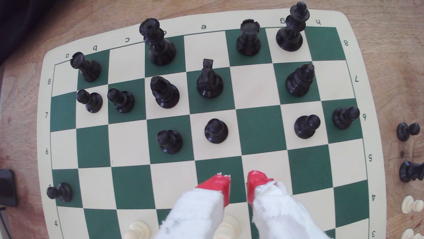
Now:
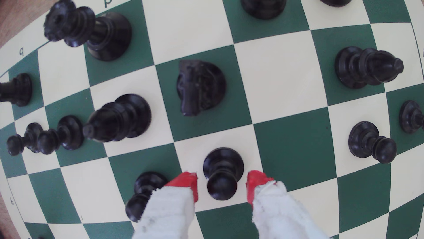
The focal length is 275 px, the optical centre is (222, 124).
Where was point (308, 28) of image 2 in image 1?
[271, 62]
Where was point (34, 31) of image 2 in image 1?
[108, 37]
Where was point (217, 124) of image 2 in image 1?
[215, 107]
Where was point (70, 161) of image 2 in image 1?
[117, 120]
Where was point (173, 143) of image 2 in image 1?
[189, 115]
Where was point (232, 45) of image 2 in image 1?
[229, 67]
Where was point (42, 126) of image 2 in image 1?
[101, 96]
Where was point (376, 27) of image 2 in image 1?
[316, 63]
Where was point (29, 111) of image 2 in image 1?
[94, 85]
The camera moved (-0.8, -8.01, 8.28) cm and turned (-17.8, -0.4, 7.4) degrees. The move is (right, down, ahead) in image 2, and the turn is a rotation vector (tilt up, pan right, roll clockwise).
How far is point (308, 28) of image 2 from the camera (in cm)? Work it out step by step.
In image 1: (271, 62)
Lens distortion: too large to triangulate
Estimated depth ≈ 11.5 cm
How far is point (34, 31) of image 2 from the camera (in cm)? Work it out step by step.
In image 1: (108, 37)
Lens distortion: too large to triangulate
Estimated depth ≈ 11.9 cm
